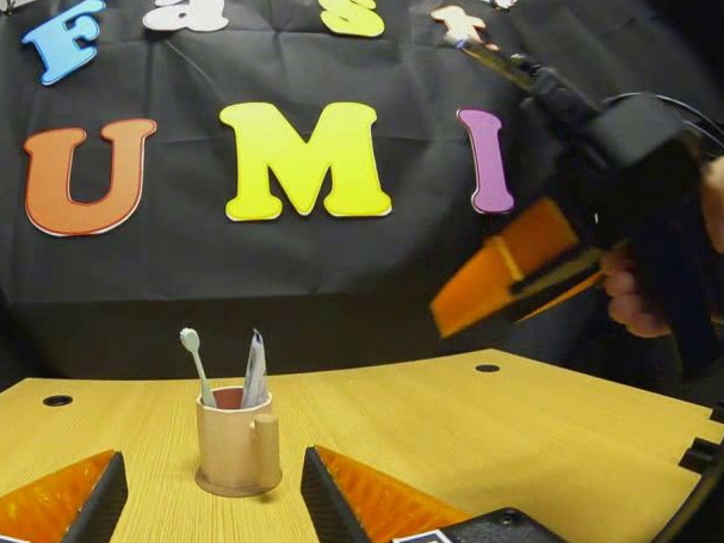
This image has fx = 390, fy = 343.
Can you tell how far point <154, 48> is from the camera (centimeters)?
around 66.6 centimeters
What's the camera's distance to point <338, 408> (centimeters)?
around 52.6 centimeters
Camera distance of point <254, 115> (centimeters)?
around 72.0 centimeters
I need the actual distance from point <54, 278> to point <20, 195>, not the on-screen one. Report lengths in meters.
around 0.223 meters
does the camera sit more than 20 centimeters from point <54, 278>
yes
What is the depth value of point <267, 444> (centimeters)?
around 29.6 centimeters
